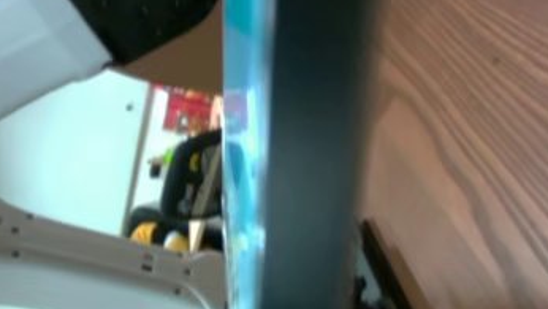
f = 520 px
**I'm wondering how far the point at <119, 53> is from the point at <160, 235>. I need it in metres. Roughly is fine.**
approx. 2.10 meters

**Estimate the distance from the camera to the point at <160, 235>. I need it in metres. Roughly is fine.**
approx. 2.23 meters

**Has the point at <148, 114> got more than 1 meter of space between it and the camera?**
yep

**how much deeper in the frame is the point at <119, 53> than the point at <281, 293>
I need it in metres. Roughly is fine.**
approx. 0.18 meters

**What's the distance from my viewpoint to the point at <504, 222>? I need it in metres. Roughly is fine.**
approx. 0.36 meters

